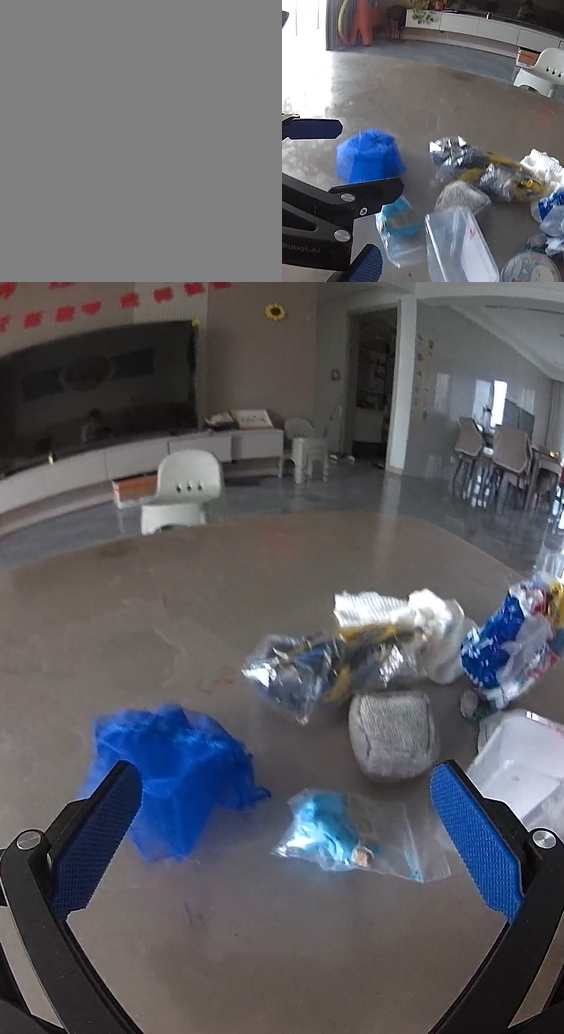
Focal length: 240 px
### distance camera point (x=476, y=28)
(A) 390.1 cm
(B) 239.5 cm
(B) 239.5 cm

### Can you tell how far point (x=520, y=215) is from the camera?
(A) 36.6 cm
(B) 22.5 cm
(B) 22.5 cm

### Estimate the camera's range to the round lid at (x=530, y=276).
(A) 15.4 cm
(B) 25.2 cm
(A) 15.4 cm

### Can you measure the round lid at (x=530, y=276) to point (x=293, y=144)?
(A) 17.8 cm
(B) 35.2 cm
(B) 35.2 cm

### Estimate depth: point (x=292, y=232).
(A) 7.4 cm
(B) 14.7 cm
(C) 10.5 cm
(A) 7.4 cm

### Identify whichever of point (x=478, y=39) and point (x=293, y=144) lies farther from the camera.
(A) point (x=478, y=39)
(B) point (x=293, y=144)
(A) point (x=478, y=39)

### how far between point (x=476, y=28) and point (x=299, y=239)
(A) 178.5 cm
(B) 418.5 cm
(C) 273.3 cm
(C) 273.3 cm

